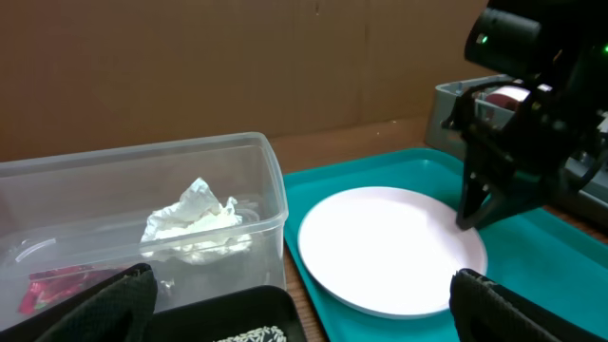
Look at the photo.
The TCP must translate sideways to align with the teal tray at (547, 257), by 25.2cm to the right.
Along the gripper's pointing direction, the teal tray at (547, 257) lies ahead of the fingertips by 17.5cm.
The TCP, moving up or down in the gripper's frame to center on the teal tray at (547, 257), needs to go 14.7cm down.
